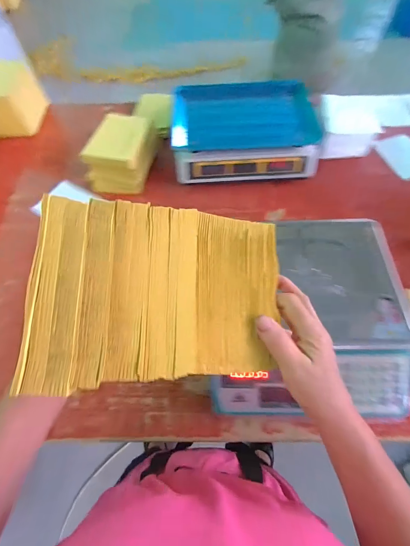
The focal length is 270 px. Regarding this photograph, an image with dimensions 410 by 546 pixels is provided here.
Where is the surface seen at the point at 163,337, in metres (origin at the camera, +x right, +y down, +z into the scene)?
(-0.037, 0.058, 0.245)

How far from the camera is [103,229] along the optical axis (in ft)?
0.808

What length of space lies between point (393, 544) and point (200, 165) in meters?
0.645

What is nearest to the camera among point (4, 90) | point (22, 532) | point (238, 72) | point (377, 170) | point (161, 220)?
point (161, 220)

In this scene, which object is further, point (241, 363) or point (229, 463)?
point (229, 463)

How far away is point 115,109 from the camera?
84.3 centimetres

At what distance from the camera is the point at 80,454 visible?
0.421 m

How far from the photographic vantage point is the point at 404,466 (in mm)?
1076

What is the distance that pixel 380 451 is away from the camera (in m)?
0.267

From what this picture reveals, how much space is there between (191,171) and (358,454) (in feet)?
1.876

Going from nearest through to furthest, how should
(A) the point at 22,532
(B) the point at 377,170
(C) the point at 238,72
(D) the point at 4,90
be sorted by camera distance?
1. (A) the point at 22,532
2. (B) the point at 377,170
3. (D) the point at 4,90
4. (C) the point at 238,72

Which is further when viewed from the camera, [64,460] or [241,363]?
[64,460]

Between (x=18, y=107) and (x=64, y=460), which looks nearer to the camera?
(x=64, y=460)

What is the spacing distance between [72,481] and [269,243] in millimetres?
442

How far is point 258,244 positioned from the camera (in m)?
0.304

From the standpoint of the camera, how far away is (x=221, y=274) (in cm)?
28.1

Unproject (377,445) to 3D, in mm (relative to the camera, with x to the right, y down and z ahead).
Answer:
(168, 169, 267)

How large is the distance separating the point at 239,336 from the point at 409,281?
50.8cm

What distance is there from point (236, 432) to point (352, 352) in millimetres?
216

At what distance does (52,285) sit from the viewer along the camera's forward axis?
0.731 ft

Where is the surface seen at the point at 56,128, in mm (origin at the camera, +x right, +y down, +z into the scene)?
(-443, -433, 821)

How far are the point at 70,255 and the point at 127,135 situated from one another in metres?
0.541

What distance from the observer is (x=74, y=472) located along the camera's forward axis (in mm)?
409
